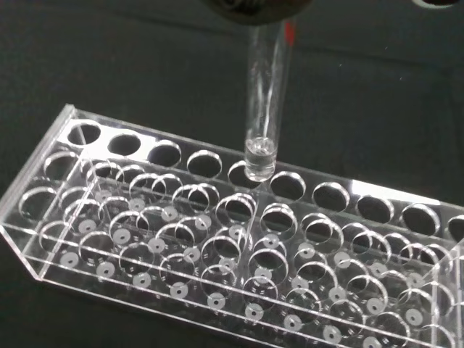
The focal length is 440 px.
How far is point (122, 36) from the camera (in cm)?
41.3
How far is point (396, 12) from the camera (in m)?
0.465
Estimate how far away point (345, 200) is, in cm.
24.8
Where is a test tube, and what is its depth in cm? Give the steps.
Position in the image: (263, 108)
Endpoints: (248, 98), (283, 101)
Span in the image = √((283 − 248)² + (101 − 98)²) = 35 px
Real span ≈ 1.5 cm
Distance = focal length × real span ÷ span in the image = 440 × 1.5 ÷ 35 = 18.9 cm
